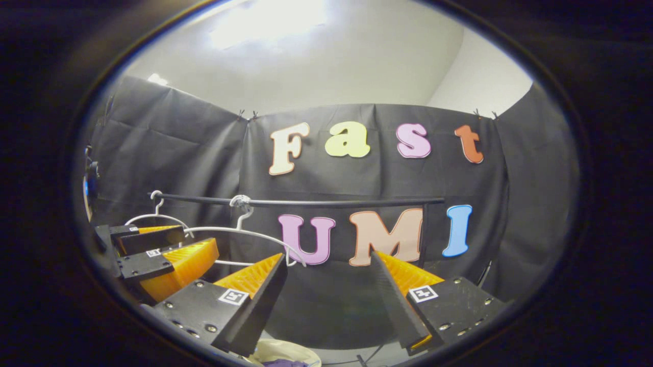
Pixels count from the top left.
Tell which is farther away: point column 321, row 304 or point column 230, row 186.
point column 230, row 186
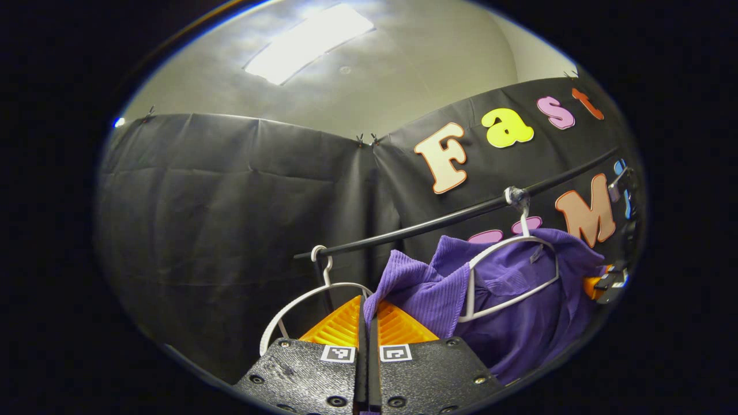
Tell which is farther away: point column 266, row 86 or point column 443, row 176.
point column 266, row 86
